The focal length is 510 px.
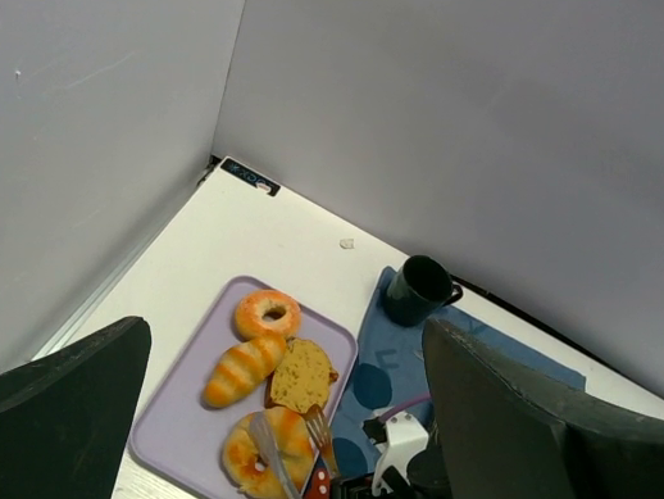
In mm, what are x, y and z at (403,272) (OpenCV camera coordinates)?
(109, 36, 783)

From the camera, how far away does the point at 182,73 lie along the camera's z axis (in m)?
0.644

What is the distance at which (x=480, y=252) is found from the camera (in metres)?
0.888

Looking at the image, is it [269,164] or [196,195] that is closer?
[196,195]

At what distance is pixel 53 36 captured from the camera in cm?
39.0

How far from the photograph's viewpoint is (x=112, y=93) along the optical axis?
0.508 metres

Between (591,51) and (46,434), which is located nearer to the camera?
(46,434)

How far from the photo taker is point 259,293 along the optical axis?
716mm

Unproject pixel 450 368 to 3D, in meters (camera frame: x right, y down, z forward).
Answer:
(0.029, 0.029, 0.123)

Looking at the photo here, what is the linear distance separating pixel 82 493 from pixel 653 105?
0.755 m

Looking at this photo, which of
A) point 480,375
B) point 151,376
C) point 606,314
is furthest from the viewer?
point 606,314

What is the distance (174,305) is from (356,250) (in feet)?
1.095

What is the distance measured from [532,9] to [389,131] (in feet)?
0.804

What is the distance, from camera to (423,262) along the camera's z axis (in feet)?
2.665

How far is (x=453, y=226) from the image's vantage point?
86.8 cm

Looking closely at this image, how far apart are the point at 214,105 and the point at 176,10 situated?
0.262m

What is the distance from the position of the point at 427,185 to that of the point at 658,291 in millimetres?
407

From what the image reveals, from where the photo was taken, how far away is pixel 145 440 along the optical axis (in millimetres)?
567

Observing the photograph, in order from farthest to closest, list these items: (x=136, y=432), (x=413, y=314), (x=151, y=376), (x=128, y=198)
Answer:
(x=413, y=314) > (x=128, y=198) > (x=151, y=376) > (x=136, y=432)

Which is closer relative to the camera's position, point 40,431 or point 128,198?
point 40,431

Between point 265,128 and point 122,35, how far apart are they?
37.9 centimetres

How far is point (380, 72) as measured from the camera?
0.729m

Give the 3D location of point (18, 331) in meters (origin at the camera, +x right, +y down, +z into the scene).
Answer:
(-0.363, 0.095, 0.554)
